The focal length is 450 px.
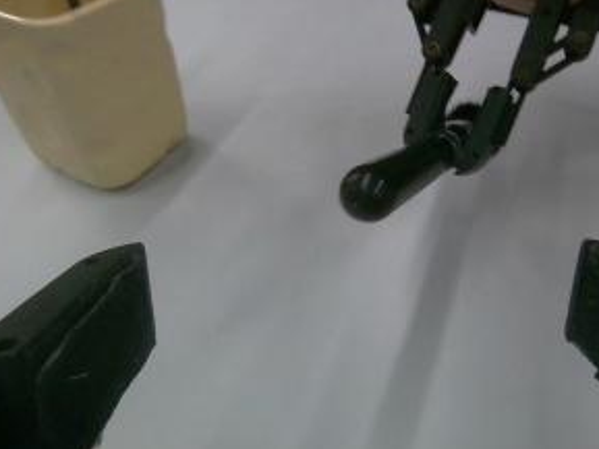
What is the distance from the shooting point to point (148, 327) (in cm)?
9.1

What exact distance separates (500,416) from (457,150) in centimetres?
11.9

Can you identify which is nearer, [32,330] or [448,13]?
[32,330]

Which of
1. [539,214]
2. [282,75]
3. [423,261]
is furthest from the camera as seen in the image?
[282,75]

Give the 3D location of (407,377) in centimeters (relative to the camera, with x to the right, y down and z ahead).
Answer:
(5.0, 7.2, 20.7)

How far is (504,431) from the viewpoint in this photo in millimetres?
190

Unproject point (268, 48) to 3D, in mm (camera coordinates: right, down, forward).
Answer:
(-28, -163, 419)

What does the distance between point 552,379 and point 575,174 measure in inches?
6.41

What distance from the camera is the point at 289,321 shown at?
0.226 metres

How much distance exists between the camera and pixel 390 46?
1.397 ft

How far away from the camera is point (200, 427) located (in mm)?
192

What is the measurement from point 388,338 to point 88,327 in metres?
0.173

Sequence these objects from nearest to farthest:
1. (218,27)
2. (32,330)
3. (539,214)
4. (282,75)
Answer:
1. (32,330)
2. (539,214)
3. (282,75)
4. (218,27)

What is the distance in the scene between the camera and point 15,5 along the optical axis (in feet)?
0.840

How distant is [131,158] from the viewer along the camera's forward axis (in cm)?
27.5

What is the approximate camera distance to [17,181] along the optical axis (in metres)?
0.294

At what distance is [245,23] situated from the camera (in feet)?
1.486

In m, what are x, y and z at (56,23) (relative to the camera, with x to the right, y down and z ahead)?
(-0.109, -0.091, 0.207)

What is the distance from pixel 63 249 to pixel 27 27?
11.5 cm

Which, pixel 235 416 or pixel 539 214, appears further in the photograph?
pixel 539 214

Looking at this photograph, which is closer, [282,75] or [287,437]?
[287,437]

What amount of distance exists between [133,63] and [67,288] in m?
0.206

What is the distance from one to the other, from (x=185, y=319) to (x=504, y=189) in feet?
0.710
